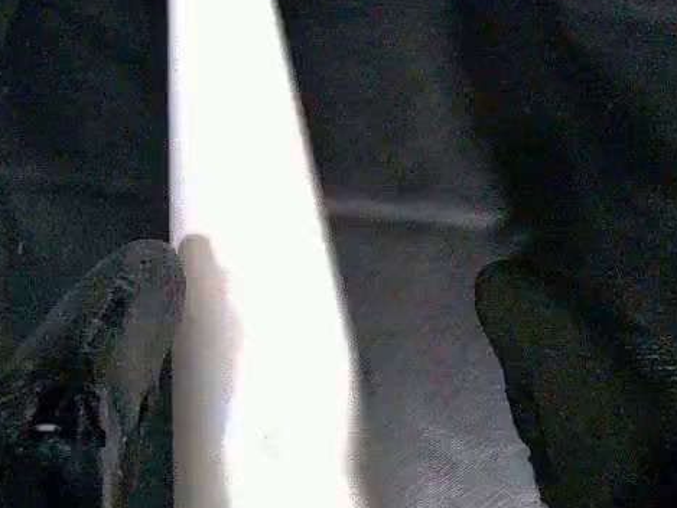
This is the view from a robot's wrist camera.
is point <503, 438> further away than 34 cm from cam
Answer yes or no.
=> No
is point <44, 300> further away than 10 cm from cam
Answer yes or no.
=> Yes
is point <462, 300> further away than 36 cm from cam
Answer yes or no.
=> No
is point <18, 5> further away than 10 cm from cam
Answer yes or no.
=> Yes
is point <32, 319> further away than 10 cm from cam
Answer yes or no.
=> Yes
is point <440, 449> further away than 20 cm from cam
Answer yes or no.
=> No
